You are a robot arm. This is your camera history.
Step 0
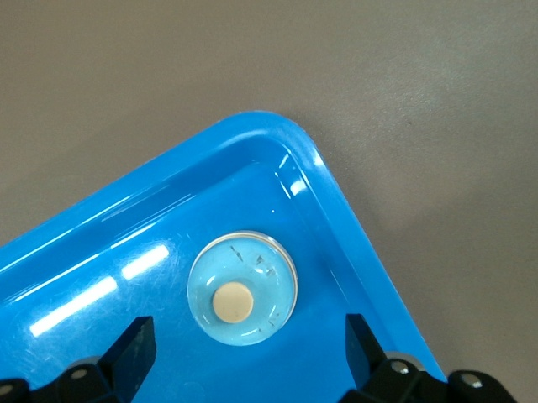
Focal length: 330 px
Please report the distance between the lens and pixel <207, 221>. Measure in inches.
8.1 in
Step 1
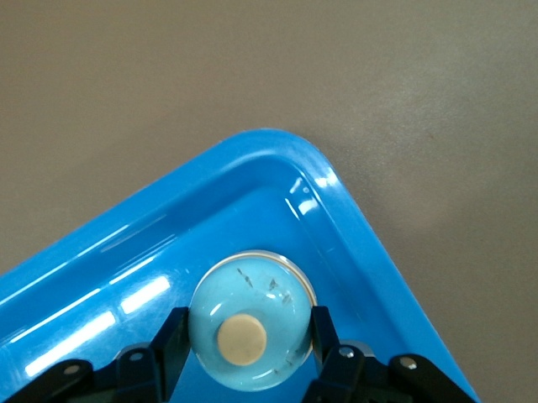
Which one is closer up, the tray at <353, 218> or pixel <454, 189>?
the tray at <353, 218>
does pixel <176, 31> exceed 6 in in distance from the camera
yes
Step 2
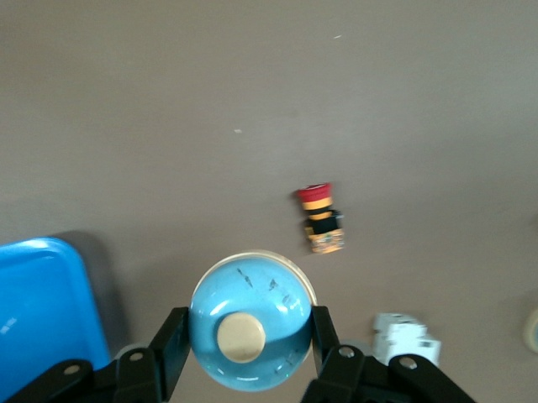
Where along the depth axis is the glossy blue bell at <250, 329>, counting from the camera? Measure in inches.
5.2 in
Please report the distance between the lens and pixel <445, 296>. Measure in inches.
16.9 in
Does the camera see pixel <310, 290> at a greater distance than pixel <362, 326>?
no
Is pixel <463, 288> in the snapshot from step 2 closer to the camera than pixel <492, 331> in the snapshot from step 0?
no
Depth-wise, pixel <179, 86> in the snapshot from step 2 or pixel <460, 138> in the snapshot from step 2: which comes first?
pixel <179, 86> in the snapshot from step 2
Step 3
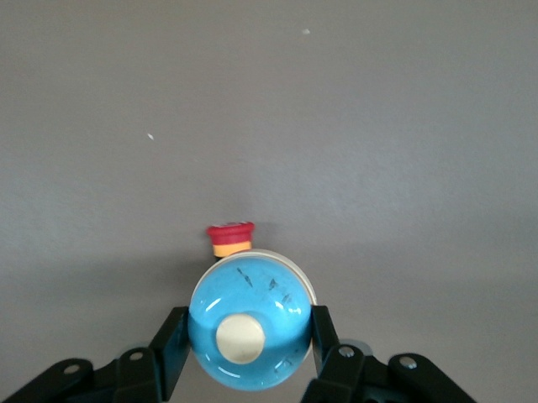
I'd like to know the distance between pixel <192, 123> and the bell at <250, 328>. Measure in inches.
8.1 in
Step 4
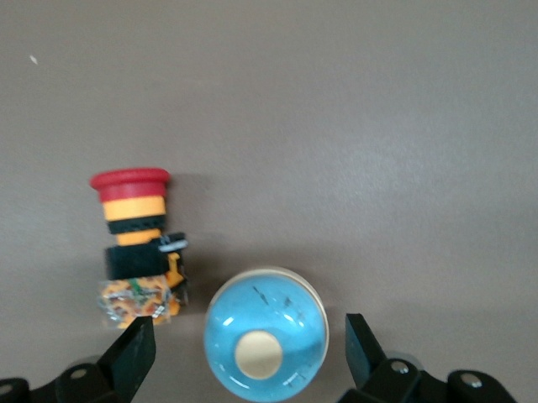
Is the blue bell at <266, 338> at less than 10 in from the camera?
yes
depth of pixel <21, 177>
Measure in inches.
7.6 in
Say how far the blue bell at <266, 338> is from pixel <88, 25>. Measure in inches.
8.2 in
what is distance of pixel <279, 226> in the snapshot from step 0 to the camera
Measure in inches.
8.0 in
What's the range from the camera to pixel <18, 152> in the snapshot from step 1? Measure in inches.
7.7 in
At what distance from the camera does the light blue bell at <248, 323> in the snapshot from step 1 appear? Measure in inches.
5.2 in
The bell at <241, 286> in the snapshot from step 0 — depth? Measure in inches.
6.4 in
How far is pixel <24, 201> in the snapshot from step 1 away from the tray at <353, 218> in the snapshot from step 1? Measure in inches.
7.5 in
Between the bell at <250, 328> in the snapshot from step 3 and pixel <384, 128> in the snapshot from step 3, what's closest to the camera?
the bell at <250, 328> in the snapshot from step 3
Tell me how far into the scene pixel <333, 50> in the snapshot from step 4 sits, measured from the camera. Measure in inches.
7.3 in
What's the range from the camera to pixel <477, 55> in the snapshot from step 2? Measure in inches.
16.5 in
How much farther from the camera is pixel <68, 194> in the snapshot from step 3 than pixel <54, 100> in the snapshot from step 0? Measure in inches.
2.6 in
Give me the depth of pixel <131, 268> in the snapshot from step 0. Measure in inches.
8.2 in
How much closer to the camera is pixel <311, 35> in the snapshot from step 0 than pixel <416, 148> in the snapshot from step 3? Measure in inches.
3.1 in
